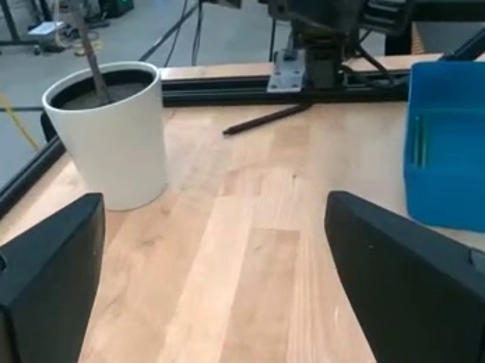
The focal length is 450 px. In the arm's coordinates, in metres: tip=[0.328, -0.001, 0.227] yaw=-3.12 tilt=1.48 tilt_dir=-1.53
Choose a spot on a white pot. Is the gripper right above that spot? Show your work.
White pot: pixel (112, 133)
Going straight down, the gripper lands: below the image
Error right in the image ≈ -0.095 m
Error up in the image ≈ 0.323 m
Image right, in the arm's axes = (cos(yaw), sin(yaw)) = (cos(-3.12), sin(-3.12)) = (-1.000, -0.022)
Image up, in the arm's axes = (-sin(yaw), cos(yaw)) = (0.022, -1.000)
Move = error right · image right + error up · image up = -0.095 · (-1.000, -0.022) + 0.323 · (0.022, -1.000) = (0.102, -0.321) m
New position = tip + move = (0.328, -0.001) + (0.102, -0.321) = (0.430, -0.322) m
Length of the move = √(0.102² + (-0.321)²) = 0.337 m
Lined up (within 0.02 m)? 0.337 ≥ 0.02, so no
